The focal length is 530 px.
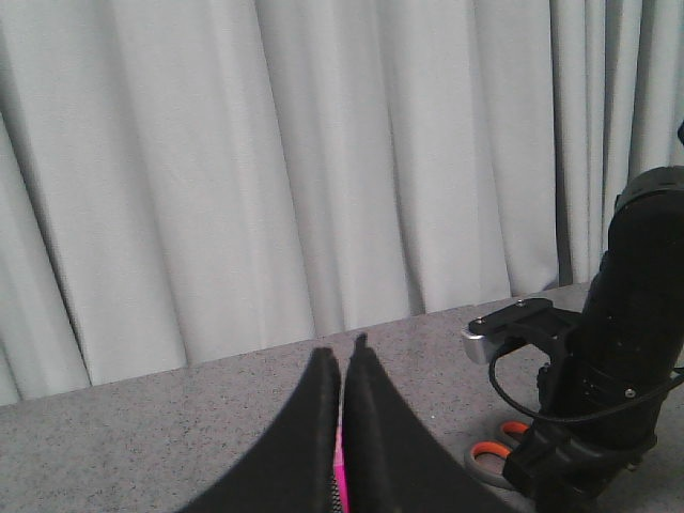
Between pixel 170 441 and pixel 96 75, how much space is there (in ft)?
1.19

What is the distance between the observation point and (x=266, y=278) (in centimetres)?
62.0

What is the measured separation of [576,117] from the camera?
0.72m

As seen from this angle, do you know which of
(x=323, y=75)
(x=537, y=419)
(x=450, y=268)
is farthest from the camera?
(x=450, y=268)

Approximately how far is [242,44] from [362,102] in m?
0.15

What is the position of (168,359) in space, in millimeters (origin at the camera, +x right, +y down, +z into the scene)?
(-205, 146, 623)

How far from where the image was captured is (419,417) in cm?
50.9

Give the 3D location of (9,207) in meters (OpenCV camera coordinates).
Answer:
(-0.324, -0.026, 0.516)

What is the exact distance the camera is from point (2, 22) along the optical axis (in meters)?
0.48

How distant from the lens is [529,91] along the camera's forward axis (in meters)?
0.71

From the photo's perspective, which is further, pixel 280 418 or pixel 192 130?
pixel 192 130

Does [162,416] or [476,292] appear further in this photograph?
[476,292]

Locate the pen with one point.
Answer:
(339, 470)

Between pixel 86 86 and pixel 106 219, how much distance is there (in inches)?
5.27

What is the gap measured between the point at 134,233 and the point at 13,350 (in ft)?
0.60

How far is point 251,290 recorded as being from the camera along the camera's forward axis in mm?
633

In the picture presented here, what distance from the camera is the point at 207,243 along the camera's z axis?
624mm

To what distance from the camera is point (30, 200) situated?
0.54m
